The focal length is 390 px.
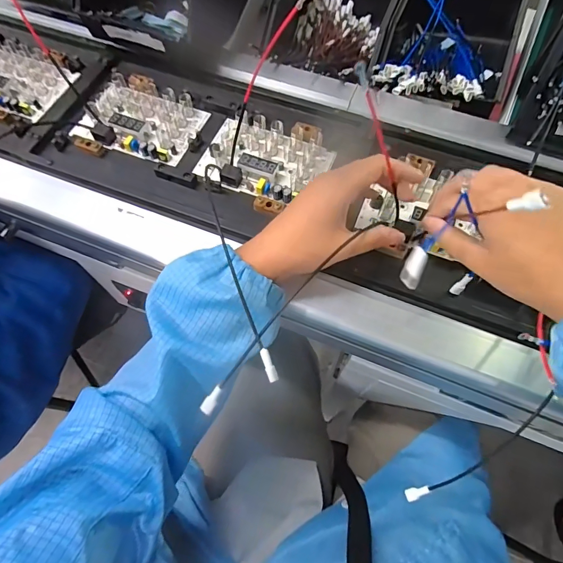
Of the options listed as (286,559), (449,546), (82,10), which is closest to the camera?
(286,559)

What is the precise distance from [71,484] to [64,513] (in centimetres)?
2.8

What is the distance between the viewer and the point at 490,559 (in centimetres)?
41.7

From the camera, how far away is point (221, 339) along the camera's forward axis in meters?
0.298

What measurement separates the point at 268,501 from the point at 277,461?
0.060 meters

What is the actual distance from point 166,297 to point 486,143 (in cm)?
36.4

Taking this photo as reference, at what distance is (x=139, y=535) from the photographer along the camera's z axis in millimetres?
288

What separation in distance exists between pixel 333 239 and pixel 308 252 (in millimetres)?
21

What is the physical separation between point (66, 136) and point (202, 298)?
295mm

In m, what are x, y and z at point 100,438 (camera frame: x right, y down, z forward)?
(-0.127, 0.111, 0.272)

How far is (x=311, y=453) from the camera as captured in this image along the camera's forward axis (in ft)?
1.851

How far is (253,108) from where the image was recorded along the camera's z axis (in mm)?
451

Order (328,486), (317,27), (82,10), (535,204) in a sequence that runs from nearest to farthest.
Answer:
(535,204) < (82,10) < (328,486) < (317,27)

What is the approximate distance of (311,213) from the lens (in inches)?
11.80

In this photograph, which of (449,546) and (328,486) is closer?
(449,546)

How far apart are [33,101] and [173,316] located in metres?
0.358

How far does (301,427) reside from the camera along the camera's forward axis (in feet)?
1.894

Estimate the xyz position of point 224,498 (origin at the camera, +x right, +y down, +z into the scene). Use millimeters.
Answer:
(-65, 246, 438)

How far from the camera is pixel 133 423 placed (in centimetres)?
28.7

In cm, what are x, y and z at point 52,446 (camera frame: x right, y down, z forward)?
(-15.6, 11.3, 26.5)

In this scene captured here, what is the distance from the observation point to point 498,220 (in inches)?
9.79

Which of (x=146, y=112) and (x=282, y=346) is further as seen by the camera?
(x=282, y=346)
